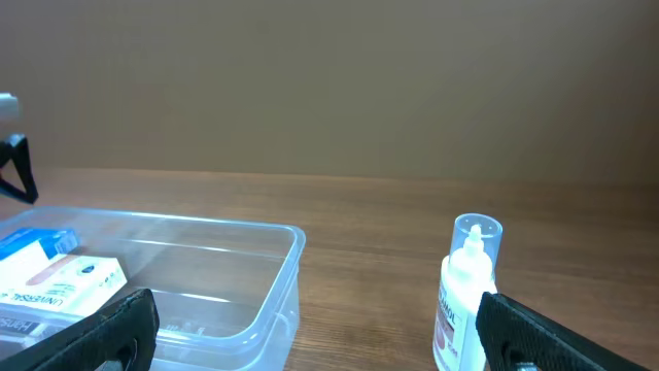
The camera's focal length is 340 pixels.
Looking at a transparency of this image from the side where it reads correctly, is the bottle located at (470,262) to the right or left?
right
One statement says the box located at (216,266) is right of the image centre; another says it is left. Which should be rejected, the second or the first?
the first
